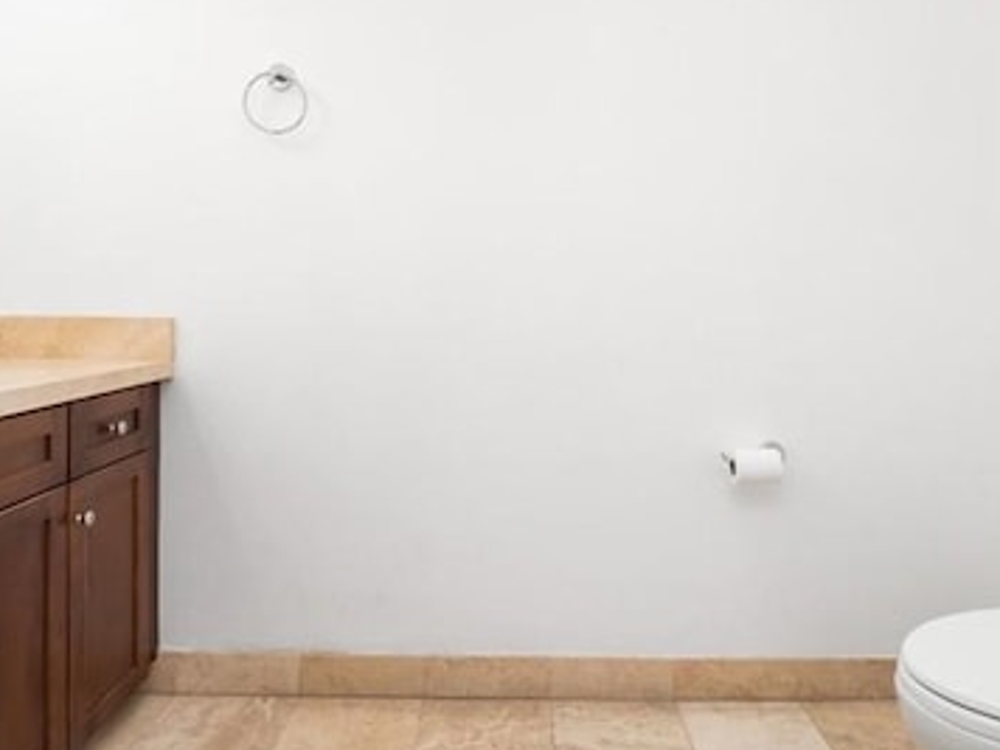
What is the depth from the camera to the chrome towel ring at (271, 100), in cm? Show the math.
Edges: (275, 63), (275, 136)
Actual span across the line of sight ≈ 16.8 cm
Span in the image = 136 - 63 = 73 px
Focal length ≈ 950 px
Distance from the camera = focal length * actual span / span in the image = 950 * 16.8 / 73 = 218.6 cm
